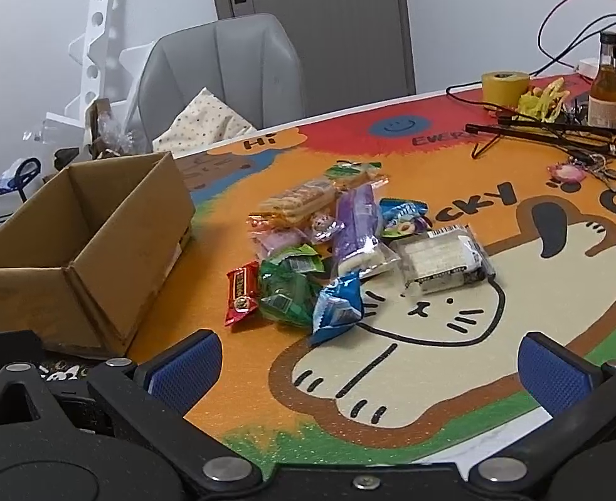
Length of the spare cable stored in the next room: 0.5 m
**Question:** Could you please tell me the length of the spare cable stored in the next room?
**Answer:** 0.5 m

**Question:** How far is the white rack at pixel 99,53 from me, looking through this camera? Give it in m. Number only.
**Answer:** 1.78

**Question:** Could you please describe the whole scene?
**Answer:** A pile of colourful packaged items lies on a brightly painted table, with an open cardboard box to the left and black gripper jaws with blue pads in the foreground. A grey chair stands behind the table with a dotted cloth item on it. A roll of yellow tape, cables and a bottle are towards the back right.

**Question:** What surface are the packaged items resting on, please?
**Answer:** A colourfully painted tabletop.

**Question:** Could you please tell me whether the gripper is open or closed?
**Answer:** It is open.

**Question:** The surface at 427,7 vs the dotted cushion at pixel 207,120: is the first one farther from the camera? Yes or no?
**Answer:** Yes.

